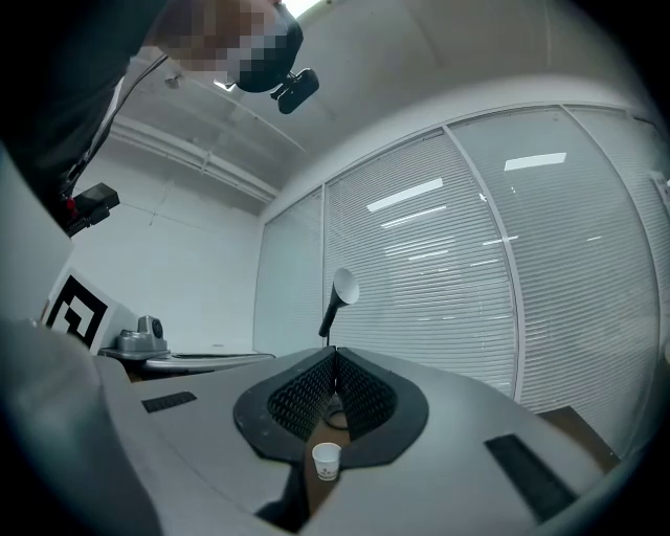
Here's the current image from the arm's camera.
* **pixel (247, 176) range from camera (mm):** 1579
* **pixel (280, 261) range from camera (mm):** 1499
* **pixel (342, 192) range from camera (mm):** 1197
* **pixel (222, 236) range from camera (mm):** 1651
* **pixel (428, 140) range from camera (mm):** 802
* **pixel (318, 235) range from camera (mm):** 1232
